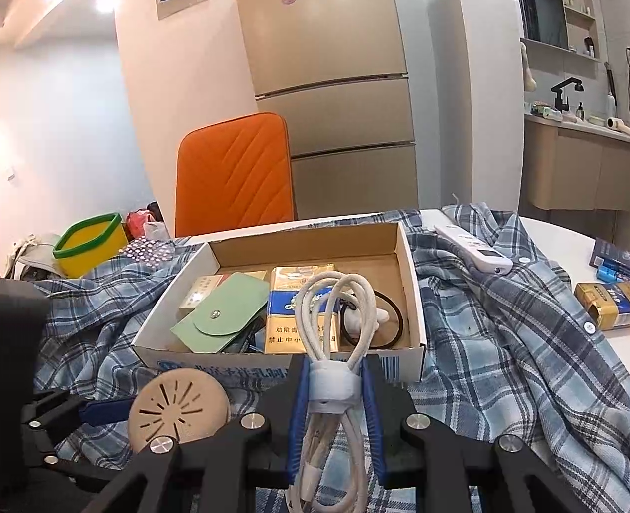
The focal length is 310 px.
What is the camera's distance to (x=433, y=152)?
1.48 meters

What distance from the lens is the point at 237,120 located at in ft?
2.07

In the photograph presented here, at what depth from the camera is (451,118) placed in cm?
117.9

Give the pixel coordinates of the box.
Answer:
[281,361]

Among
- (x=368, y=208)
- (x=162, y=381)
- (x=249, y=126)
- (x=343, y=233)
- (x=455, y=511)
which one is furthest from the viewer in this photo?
(x=368, y=208)

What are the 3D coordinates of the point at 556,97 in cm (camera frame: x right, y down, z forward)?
(127.2, -91.2, 109.2)

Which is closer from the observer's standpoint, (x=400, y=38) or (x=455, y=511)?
(x=455, y=511)

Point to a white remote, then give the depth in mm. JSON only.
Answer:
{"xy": [475, 250], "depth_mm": 275}

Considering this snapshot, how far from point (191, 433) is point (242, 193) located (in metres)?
0.58

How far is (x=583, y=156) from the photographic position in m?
0.90

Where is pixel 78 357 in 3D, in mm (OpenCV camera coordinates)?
(-277, 107, 261)

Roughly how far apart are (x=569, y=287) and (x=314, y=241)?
0.29 metres

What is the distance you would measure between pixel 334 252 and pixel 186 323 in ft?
0.60

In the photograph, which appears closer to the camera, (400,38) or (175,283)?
(175,283)

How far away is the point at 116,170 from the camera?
8.669 ft

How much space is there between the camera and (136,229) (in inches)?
99.46

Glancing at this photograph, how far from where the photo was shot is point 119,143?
262.4cm

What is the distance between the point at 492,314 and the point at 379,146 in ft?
2.90

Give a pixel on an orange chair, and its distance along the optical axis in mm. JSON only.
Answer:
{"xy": [236, 172], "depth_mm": 660}

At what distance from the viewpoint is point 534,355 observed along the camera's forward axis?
0.563 feet

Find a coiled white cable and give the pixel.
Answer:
(331, 386)
